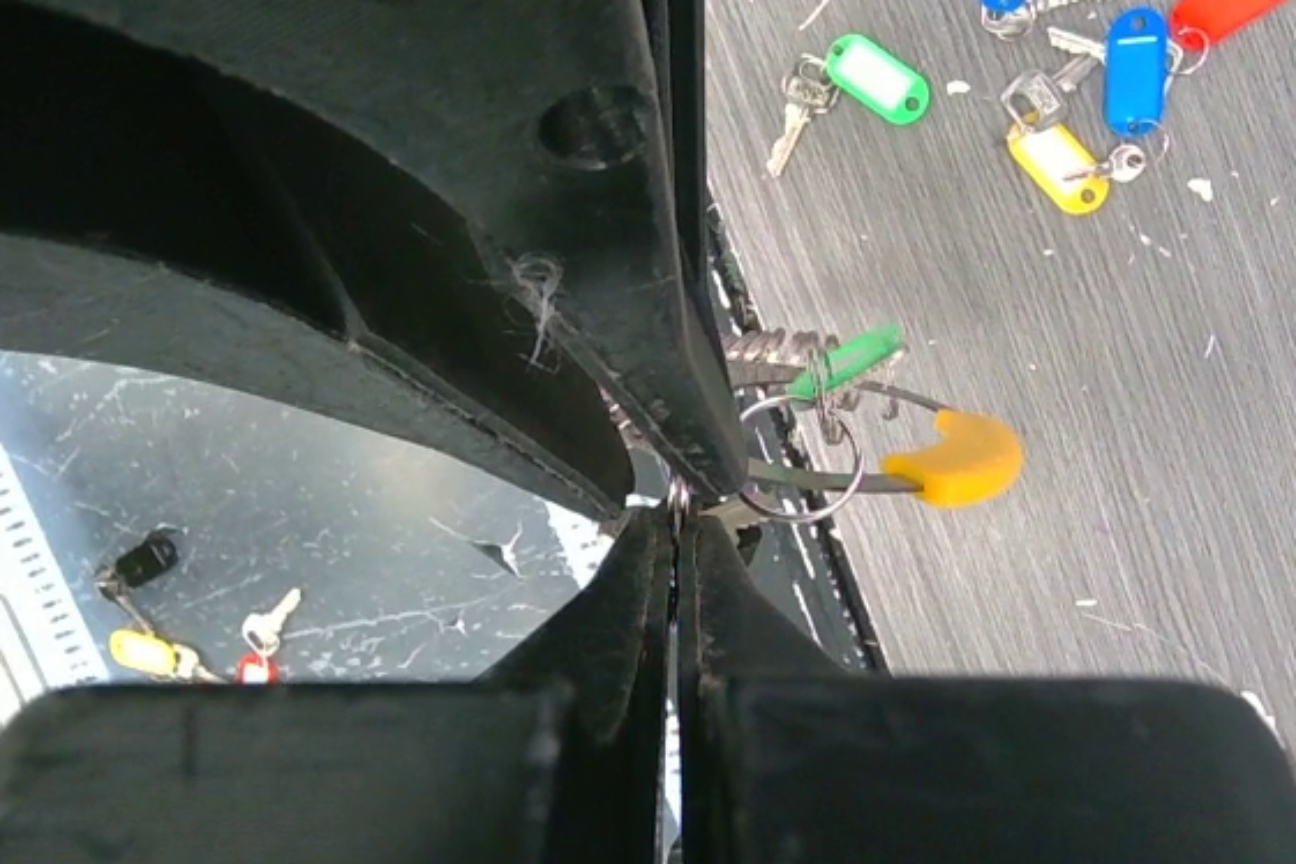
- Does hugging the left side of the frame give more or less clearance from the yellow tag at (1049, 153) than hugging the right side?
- more
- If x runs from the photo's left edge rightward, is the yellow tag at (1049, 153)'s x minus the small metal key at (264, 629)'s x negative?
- no
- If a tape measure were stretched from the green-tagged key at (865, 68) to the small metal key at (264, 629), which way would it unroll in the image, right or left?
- left
